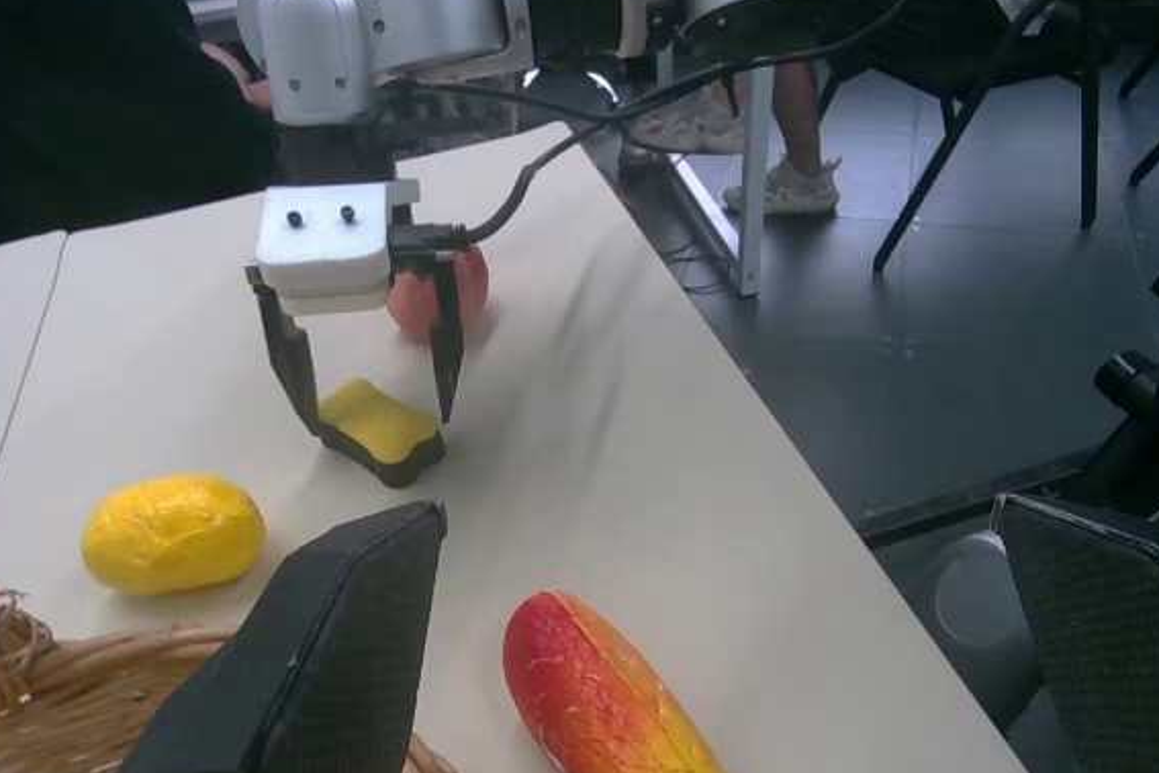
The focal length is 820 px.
the yellow lemon at (187, 530) breadth = 51 millimeters
the yellow lemon at (187, 530) camera distance = 357 millimeters
